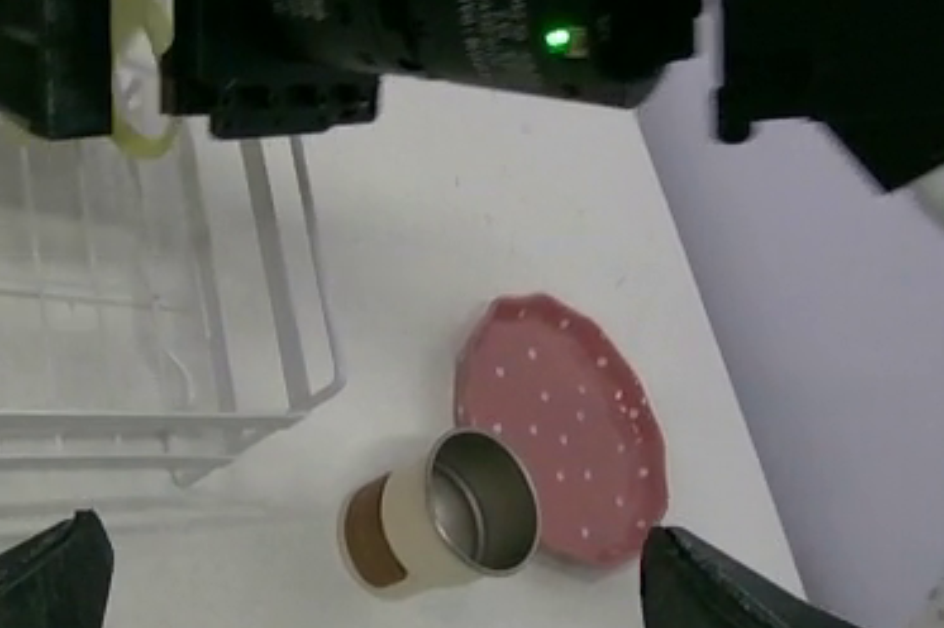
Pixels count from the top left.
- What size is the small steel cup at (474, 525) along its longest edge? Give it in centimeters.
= 10.3
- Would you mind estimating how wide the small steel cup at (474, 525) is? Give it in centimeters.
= 6.7
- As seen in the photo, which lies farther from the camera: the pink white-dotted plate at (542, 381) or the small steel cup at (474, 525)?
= pink white-dotted plate
